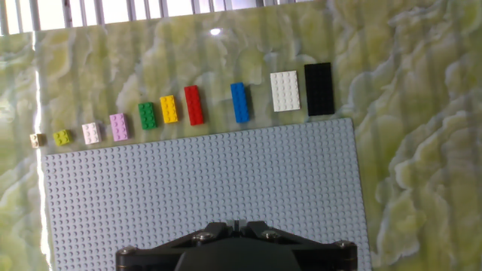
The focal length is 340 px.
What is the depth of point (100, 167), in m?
0.417
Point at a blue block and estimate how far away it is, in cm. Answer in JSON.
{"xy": [238, 93], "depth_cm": 41.1}
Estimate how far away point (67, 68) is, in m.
0.419
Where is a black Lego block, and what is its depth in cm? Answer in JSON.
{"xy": [317, 71], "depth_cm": 42.0}
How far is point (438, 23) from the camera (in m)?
0.425
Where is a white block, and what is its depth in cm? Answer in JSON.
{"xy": [285, 91], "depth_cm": 41.9}
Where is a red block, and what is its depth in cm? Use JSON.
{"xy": [191, 91], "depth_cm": 41.1}
